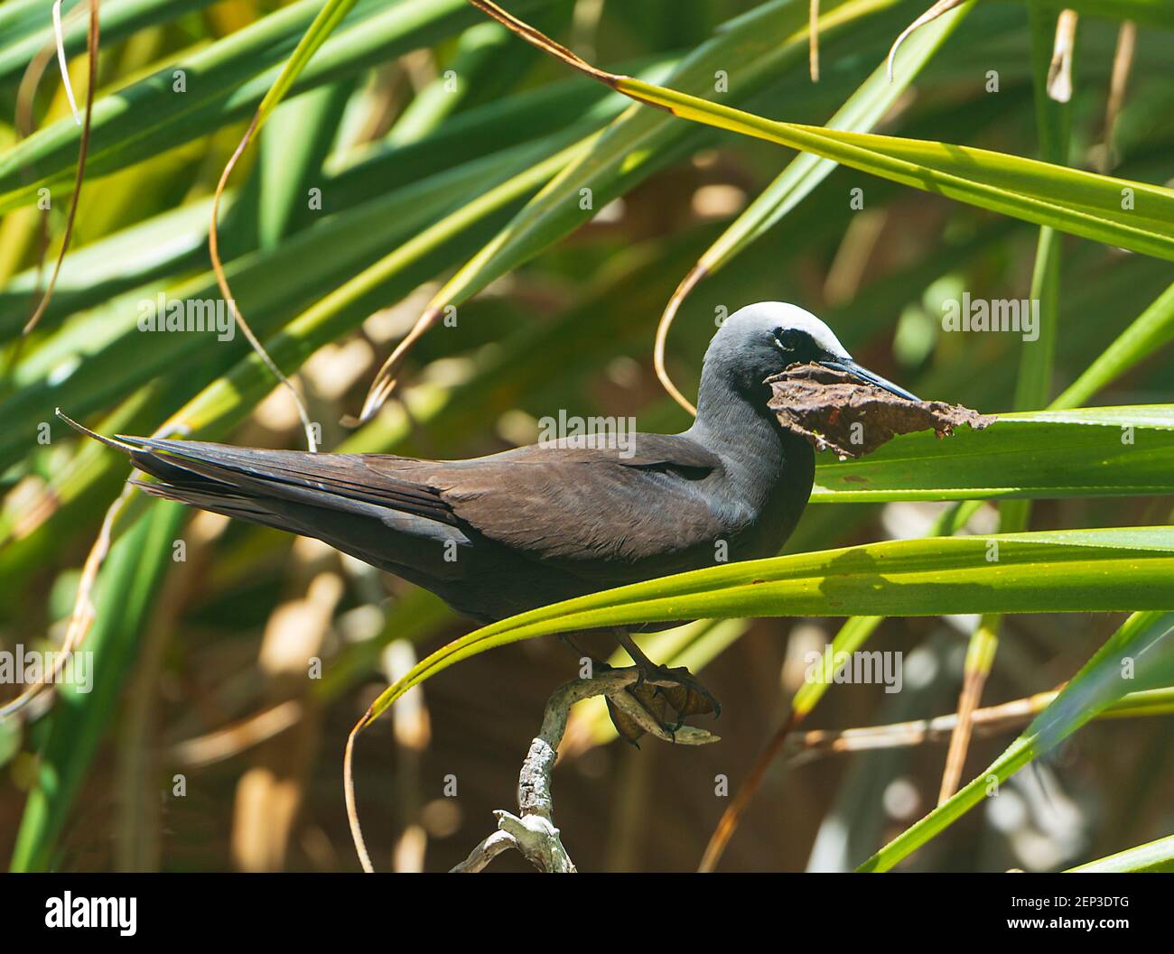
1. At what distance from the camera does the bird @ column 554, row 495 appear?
Approx. 0.784 m
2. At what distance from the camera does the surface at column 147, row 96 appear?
Approx. 1.048 m
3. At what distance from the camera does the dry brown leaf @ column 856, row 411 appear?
Approx. 0.711 m
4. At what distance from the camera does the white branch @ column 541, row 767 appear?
Approx. 0.765 m
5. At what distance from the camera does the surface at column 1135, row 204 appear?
Approx. 0.801 m
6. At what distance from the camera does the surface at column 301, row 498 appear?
Approx. 0.742 m
